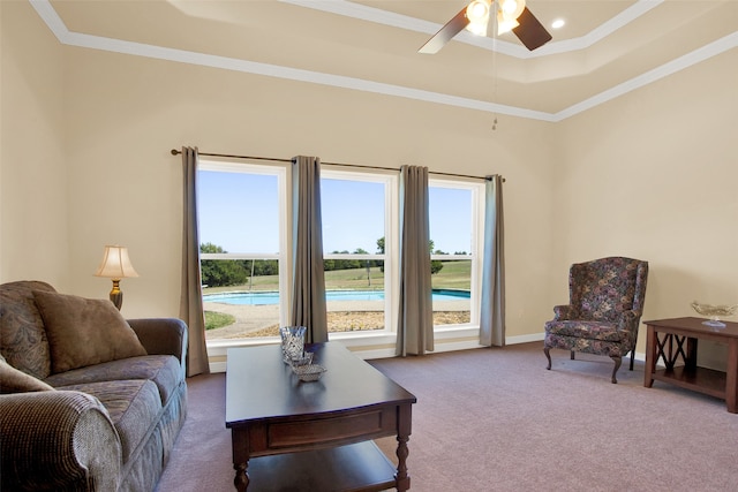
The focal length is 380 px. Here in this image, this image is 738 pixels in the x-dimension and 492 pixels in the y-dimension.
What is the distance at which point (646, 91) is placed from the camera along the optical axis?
418 cm

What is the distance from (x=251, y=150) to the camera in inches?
154

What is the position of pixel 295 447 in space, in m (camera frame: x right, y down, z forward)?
(-0.32, 0.87, 1.65)

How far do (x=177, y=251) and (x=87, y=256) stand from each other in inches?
29.0

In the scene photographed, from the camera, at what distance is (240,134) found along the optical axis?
388cm

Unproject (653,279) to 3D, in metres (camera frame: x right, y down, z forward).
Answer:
(3.07, 0.36, 4.11)

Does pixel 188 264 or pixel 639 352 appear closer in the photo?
pixel 188 264

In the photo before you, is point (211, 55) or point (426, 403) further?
point (211, 55)

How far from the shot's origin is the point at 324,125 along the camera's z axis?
164 inches

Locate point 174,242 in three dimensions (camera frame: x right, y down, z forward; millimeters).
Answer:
(-1884, -34, 3688)

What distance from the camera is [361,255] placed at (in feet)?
14.7

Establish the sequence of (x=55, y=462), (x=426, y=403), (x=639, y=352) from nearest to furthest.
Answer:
(x=55, y=462)
(x=426, y=403)
(x=639, y=352)

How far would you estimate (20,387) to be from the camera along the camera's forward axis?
1268mm

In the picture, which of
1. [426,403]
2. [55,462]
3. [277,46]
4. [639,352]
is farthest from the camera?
[639,352]

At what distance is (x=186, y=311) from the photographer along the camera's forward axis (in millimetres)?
3566

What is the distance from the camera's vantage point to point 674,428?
8.43 feet

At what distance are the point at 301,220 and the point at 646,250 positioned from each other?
3.76m

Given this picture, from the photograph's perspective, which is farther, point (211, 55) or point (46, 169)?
point (211, 55)

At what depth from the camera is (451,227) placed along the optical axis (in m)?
4.98

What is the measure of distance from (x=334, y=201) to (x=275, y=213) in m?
0.70

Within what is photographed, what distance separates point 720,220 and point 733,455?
2.31 metres

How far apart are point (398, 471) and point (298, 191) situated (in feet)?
9.10

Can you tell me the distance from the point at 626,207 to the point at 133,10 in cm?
525
